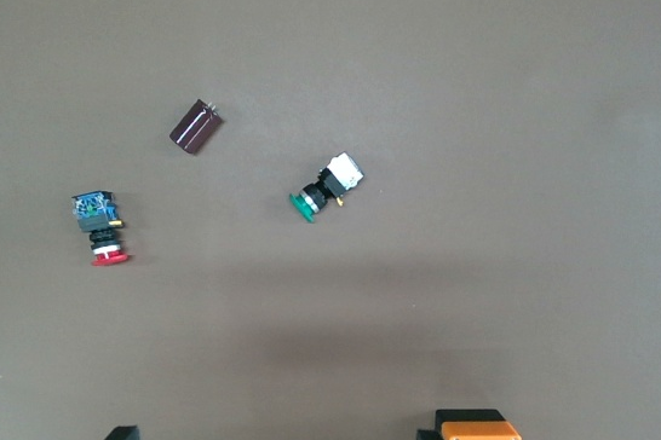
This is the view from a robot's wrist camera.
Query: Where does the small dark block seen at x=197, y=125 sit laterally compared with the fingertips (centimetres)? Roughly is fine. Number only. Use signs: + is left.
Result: 11
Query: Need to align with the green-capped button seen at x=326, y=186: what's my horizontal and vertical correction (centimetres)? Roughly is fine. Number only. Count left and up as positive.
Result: -3, 11
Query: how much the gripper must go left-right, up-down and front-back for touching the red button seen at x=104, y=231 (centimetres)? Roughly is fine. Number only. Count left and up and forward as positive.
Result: 21, 6, 36
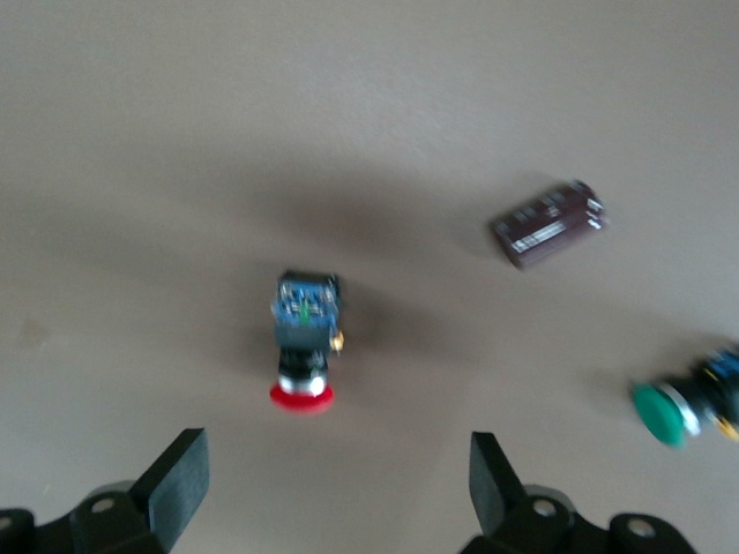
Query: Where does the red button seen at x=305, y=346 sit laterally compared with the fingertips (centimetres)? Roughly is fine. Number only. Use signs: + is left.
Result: 3
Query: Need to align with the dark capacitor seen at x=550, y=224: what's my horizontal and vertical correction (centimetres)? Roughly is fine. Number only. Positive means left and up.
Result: -11, 8
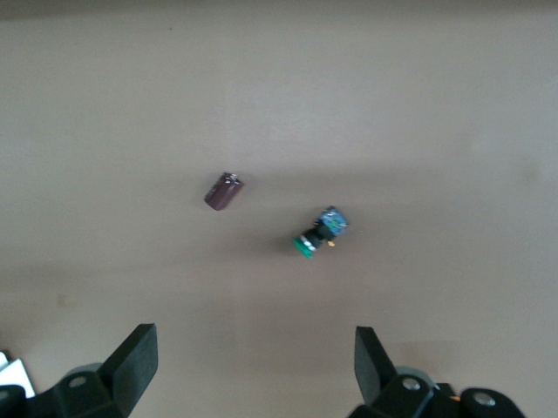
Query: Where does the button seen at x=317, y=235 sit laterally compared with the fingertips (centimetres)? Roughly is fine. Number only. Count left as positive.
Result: -7
